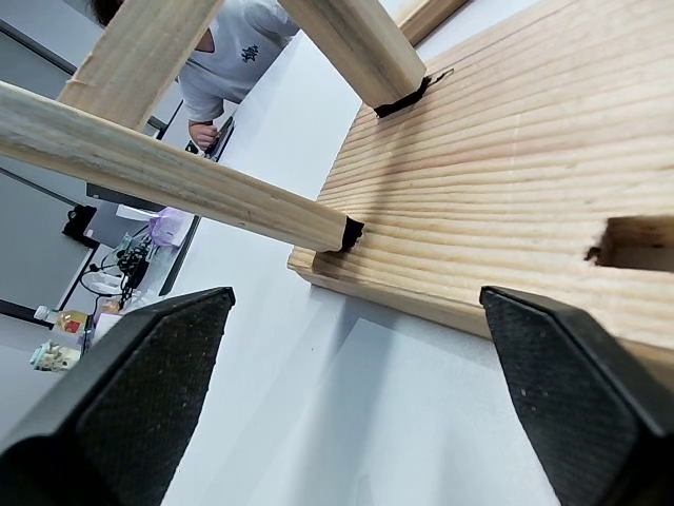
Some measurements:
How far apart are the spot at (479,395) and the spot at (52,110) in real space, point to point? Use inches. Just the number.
6.7
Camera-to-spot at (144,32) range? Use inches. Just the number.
4.7
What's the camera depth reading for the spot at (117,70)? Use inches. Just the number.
4.6
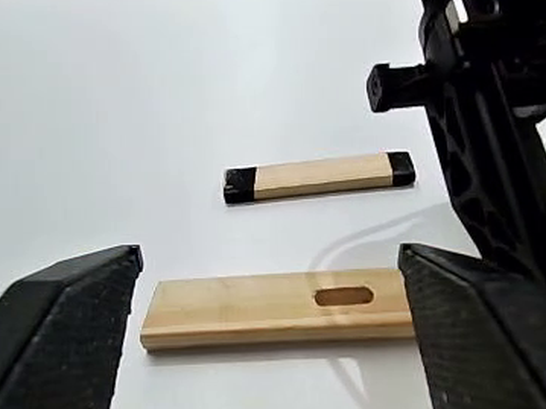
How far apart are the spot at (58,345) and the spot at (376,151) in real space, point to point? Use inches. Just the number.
12.5
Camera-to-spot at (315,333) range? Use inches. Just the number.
9.7
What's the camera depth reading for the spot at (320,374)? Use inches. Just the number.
9.3
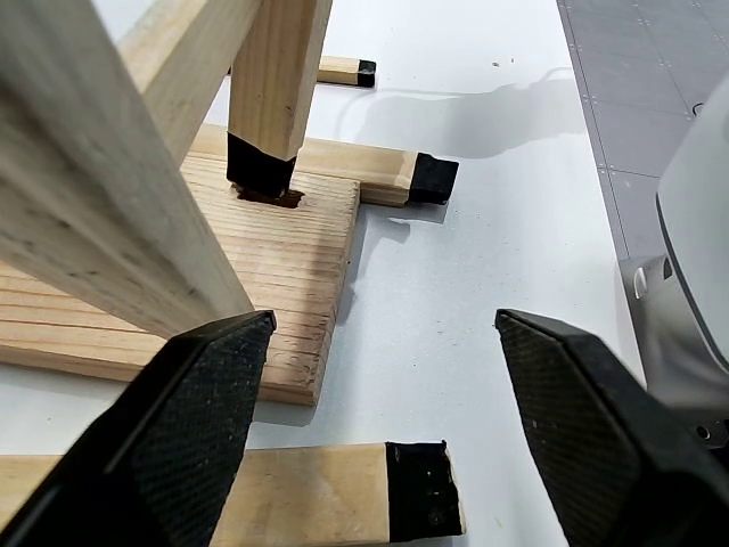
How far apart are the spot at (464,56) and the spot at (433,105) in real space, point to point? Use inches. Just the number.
3.9
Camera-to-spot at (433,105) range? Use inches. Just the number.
12.6
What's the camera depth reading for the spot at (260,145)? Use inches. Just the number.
7.4
